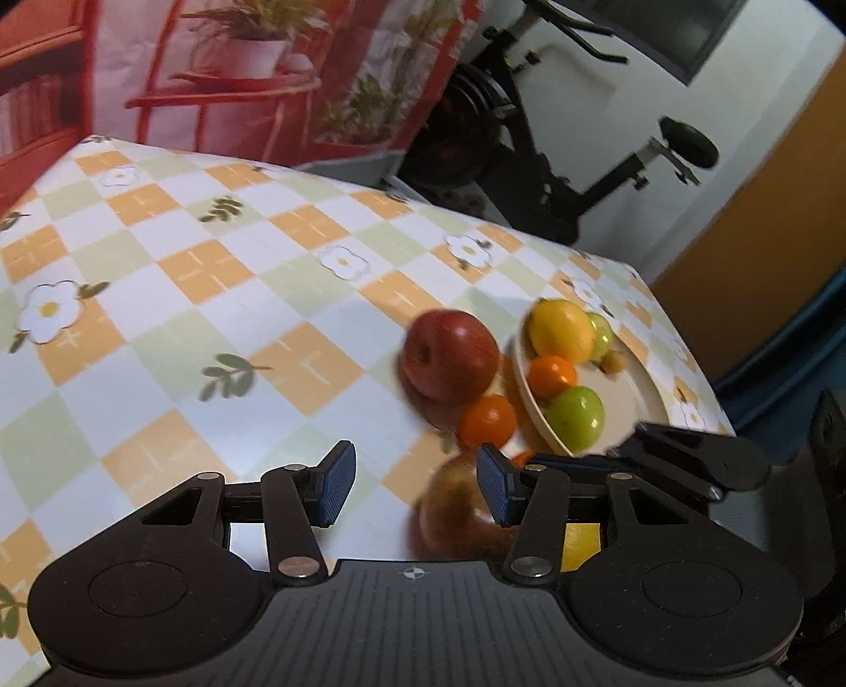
Find the distance between the green fruit at column 577, row 414 and the camera. No need to be exact.
=> about 10 inches
Is the red apple at column 450, row 354's width bigger than 1 inch? Return a boolean.
=> true
Given the exercise bike and the cream plate, return the one closer to the camera.
=> the cream plate
